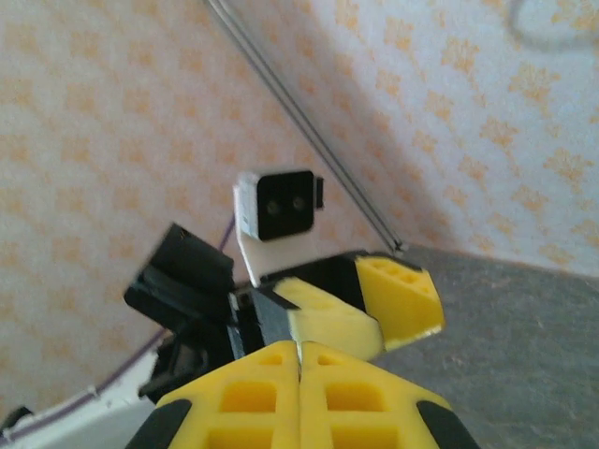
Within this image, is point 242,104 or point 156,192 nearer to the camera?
point 156,192

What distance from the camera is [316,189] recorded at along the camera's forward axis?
0.244 m

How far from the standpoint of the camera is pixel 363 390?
7.1 centimetres

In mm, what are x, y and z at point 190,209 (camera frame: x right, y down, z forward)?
(-238, -26, 772)

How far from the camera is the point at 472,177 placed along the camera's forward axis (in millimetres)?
615

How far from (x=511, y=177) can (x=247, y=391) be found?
0.593 meters

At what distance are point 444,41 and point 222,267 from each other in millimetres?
407

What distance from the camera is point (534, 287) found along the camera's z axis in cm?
62.3

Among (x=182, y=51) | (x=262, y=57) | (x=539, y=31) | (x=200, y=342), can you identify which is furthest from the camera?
(x=262, y=57)

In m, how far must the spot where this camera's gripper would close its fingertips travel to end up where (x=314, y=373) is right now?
0.021

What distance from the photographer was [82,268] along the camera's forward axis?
694 millimetres

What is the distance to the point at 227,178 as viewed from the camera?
31.54 inches

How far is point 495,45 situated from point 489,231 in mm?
368

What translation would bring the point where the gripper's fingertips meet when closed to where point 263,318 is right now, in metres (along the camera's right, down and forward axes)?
(-0.021, 0.015, 0.096)

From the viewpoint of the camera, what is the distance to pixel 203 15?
0.744 m

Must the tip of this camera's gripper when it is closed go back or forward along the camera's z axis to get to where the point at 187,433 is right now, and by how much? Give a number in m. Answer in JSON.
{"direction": "back", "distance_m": 0.038}

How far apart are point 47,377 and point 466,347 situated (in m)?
0.769

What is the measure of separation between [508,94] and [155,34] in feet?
2.094

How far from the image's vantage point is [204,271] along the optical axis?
10.73 inches

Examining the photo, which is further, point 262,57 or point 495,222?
point 262,57

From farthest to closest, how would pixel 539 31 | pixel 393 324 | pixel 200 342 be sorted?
pixel 539 31, pixel 200 342, pixel 393 324

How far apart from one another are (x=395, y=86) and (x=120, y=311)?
2.192ft

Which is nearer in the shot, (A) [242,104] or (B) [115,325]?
(B) [115,325]

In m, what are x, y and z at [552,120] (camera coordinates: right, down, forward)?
(0.304, -0.123, 0.441)

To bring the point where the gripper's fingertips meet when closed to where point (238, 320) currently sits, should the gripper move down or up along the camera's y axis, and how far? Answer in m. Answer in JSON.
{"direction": "down", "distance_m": 0.020}

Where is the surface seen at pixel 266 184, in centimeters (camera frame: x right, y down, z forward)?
(-2.1, -2.1, 20.7)

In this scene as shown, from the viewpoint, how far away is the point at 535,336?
1.836 ft
